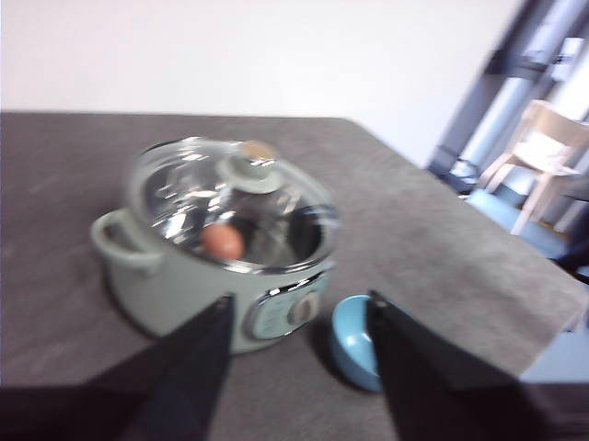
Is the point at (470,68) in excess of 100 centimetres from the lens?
Yep.
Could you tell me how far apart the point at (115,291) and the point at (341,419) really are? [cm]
Approximately 27.4 centimetres.
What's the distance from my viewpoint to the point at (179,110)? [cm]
Approximately 89.4 centimetres.
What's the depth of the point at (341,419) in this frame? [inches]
Approximately 17.4 inches.
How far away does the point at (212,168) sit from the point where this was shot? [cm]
Approximately 49.2 centimetres.
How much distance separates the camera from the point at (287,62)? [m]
Approximately 0.986 metres.
